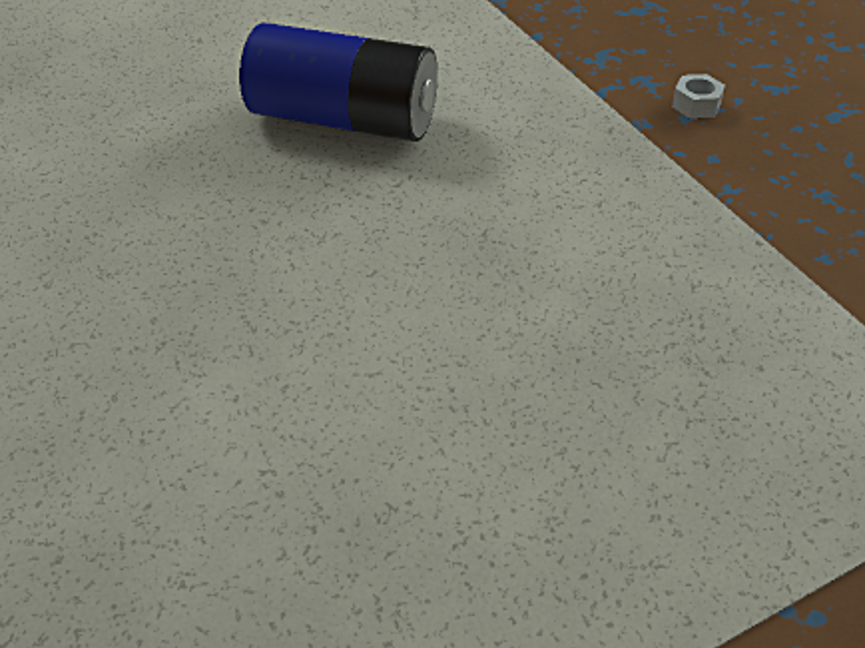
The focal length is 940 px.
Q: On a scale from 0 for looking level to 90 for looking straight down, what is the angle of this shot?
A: Around 47 degrees
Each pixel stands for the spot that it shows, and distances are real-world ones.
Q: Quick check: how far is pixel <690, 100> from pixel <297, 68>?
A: Around 0.112m
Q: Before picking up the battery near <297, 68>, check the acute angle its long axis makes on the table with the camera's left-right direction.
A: Around 18 degrees
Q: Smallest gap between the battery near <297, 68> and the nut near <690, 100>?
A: Around 0.069m
